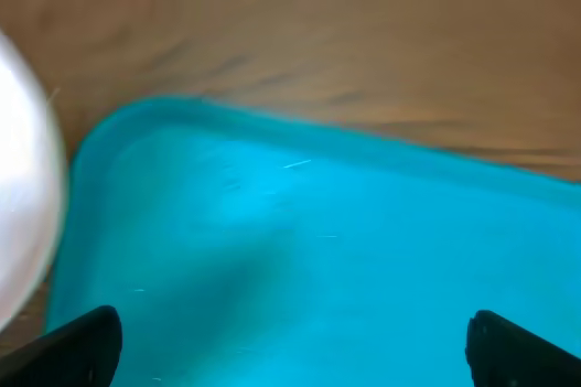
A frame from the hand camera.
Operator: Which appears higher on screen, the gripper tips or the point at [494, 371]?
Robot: the gripper tips
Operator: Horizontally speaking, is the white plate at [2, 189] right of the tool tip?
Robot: no
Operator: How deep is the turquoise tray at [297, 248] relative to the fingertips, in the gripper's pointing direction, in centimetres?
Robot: 11.9 cm
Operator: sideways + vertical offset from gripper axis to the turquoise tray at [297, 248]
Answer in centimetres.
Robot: right by 0.1 cm, down by 5.5 cm
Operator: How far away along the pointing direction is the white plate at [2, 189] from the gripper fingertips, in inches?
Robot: 3.4 in
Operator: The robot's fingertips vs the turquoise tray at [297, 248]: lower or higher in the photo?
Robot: lower
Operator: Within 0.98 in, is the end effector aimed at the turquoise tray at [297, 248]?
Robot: no
